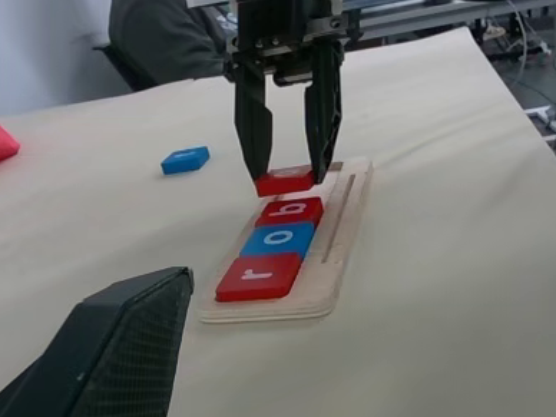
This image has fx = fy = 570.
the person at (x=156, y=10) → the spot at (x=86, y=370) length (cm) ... 97
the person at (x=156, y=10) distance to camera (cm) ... 96
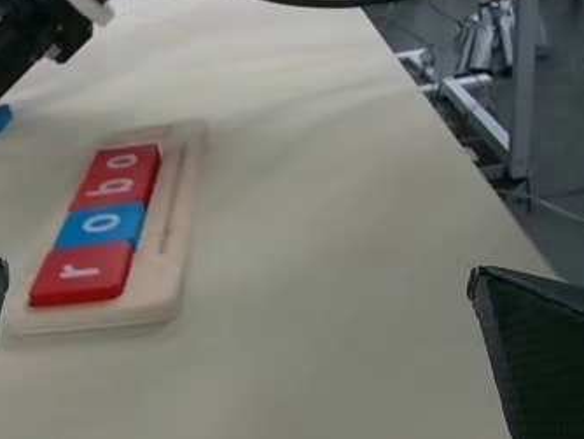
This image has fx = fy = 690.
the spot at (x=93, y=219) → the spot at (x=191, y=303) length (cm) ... 6
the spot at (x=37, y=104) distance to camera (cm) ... 41
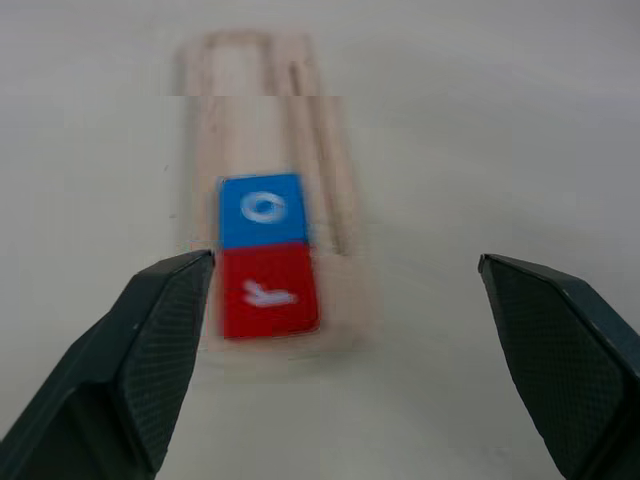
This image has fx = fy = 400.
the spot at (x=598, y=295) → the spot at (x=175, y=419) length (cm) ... 8
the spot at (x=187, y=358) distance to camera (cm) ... 8
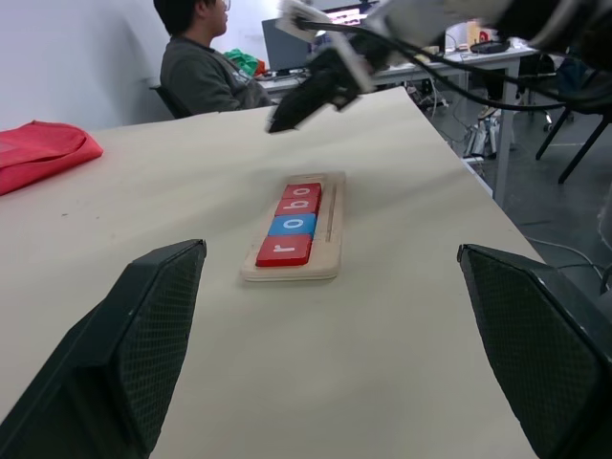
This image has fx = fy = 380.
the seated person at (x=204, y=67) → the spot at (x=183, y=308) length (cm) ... 96
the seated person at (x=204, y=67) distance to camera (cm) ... 92
